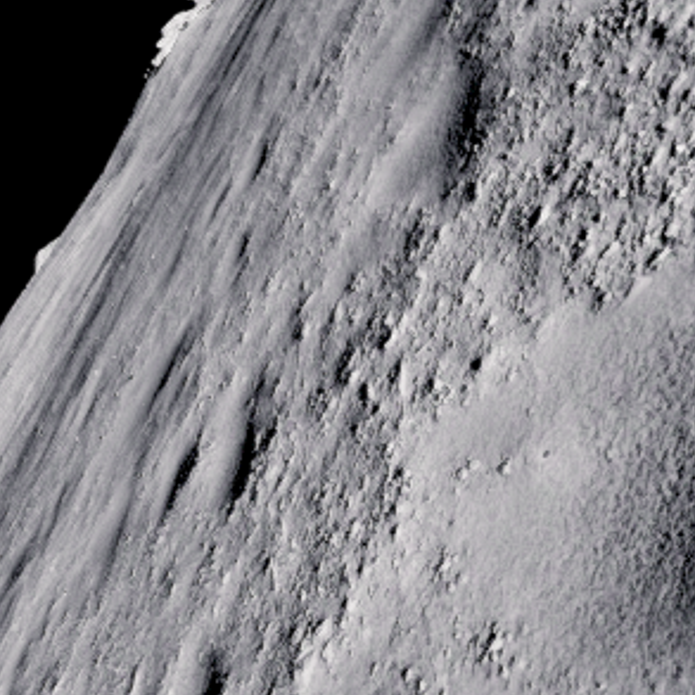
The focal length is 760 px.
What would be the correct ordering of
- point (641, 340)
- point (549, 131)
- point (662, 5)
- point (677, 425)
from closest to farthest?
point (677, 425), point (641, 340), point (662, 5), point (549, 131)

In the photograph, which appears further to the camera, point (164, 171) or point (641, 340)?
point (164, 171)

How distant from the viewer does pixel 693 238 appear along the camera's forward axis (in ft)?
8.11

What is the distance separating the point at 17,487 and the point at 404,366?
34.4 feet

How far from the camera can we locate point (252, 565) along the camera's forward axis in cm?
378

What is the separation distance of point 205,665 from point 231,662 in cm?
29

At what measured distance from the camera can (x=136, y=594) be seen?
5003 mm

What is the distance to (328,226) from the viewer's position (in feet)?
16.7

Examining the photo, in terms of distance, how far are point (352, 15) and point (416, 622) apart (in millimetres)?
6088

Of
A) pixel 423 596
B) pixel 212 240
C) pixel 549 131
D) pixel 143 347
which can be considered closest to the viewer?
pixel 423 596

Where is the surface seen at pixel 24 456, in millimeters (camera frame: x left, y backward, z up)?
(5933, -13080, -2004)

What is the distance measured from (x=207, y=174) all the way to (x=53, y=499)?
4.83 m

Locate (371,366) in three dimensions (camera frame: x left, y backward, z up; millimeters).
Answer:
(-87, -3717, -98)

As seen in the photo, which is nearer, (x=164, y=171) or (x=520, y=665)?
(x=520, y=665)

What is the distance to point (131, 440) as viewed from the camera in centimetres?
704

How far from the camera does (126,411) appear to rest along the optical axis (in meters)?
7.78

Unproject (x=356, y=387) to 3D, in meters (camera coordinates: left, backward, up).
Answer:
(-0.02, -3.74, -0.20)

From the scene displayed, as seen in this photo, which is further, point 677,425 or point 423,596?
point 423,596

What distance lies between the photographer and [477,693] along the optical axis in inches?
89.9

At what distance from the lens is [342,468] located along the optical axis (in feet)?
11.4

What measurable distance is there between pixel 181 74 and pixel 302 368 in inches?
1399

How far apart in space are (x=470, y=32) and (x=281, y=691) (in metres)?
3.68

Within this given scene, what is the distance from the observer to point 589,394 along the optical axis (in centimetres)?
250
